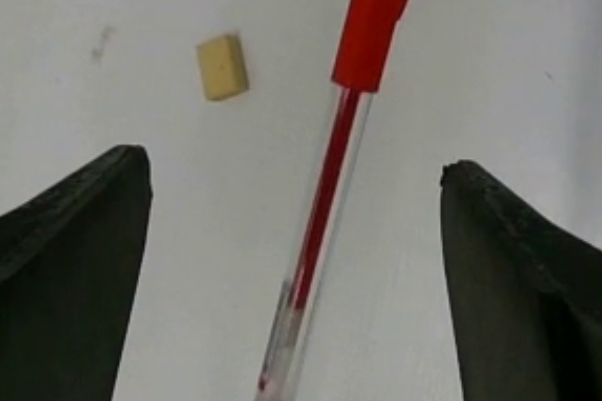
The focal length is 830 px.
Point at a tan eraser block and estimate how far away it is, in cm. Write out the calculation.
Position in the image: (219, 55)
Edge pixels: (216, 38), (228, 98)
Span in the image = √((228 - 216)² + (98 - 38)²) = 61 px
Real span ≈ 3.4 cm
Depth = focal length · real span / span in the image = 830 · 3.4 / 61 = 46.3 cm
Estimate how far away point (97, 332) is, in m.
0.12
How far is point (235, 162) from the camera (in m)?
0.46
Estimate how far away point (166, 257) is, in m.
0.47
